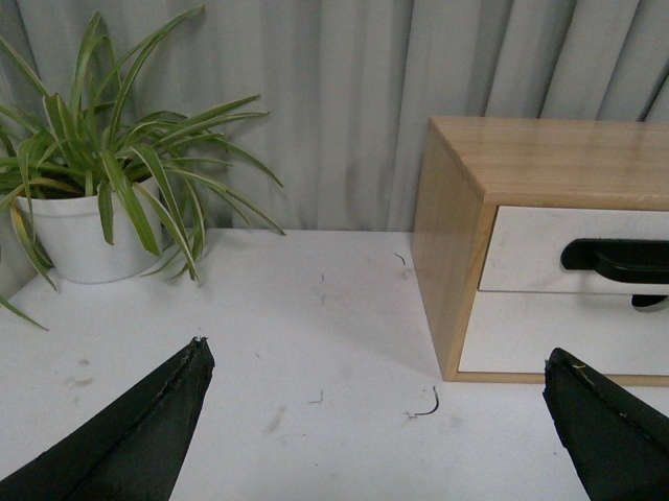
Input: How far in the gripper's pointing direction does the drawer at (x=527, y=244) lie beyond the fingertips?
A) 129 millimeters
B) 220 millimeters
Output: B
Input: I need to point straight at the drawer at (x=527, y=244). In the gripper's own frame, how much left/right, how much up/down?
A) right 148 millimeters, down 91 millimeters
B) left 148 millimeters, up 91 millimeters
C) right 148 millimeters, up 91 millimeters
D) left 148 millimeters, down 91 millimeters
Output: A
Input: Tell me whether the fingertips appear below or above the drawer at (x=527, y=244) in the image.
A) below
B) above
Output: A
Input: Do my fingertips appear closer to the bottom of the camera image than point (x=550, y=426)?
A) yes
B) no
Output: B
